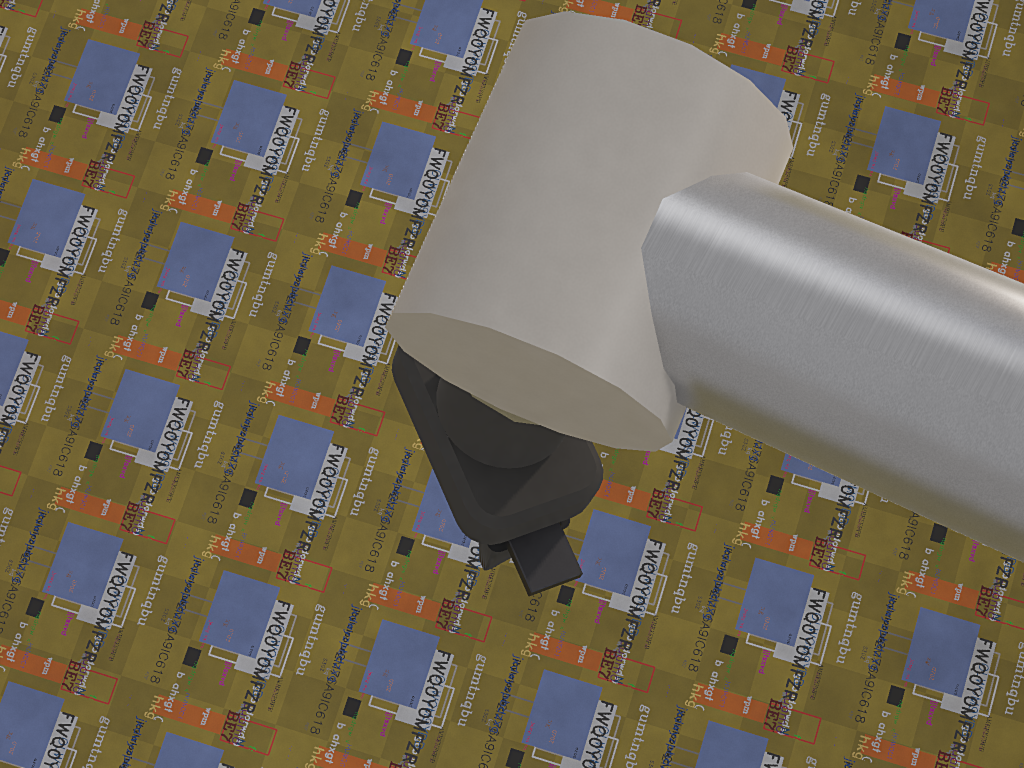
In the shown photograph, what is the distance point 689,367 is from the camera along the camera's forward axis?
23.81 inches

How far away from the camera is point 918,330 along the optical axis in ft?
1.880

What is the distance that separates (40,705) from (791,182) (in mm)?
855

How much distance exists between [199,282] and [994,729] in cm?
84.4

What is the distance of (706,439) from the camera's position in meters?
1.892

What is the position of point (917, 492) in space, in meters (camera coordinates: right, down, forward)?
(0.116, 0.031, 0.582)

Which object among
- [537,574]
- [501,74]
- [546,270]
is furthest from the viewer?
[537,574]

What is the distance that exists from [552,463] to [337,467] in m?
1.142

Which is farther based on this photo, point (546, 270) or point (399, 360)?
point (399, 360)

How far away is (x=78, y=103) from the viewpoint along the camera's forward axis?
6.582 ft

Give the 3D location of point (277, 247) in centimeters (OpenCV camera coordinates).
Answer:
(-22.5, -13.1, 195.8)

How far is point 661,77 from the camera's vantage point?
2.010 feet

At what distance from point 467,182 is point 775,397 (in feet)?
0.383

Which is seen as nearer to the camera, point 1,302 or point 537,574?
point 537,574

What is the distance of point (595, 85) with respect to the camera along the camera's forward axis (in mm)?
613

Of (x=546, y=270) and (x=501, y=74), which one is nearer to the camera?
(x=546, y=270)

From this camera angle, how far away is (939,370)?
0.567 metres

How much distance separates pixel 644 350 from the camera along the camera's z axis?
1.979 ft

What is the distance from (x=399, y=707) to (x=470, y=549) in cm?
15.7

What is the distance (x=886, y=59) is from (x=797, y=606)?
1.791 feet

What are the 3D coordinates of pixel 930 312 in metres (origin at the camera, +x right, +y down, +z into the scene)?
(0.118, -0.020, 0.574)

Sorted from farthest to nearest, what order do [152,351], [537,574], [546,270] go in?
[152,351], [537,574], [546,270]

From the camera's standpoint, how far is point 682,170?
61.1 cm
